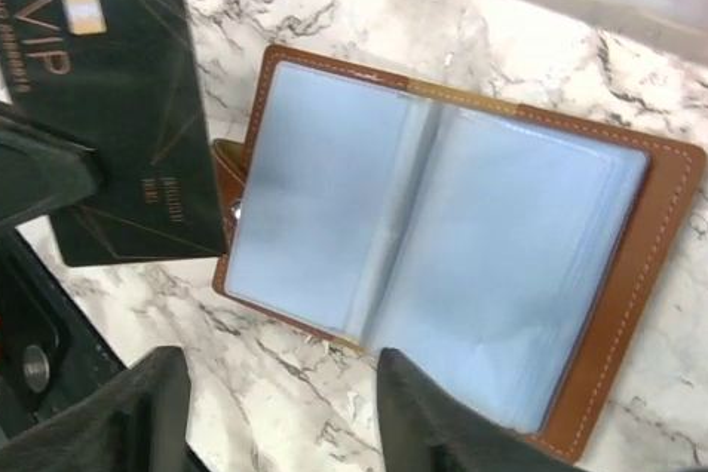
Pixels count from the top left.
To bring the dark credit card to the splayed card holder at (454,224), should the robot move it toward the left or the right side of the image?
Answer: right
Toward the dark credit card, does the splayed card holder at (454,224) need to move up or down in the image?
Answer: up
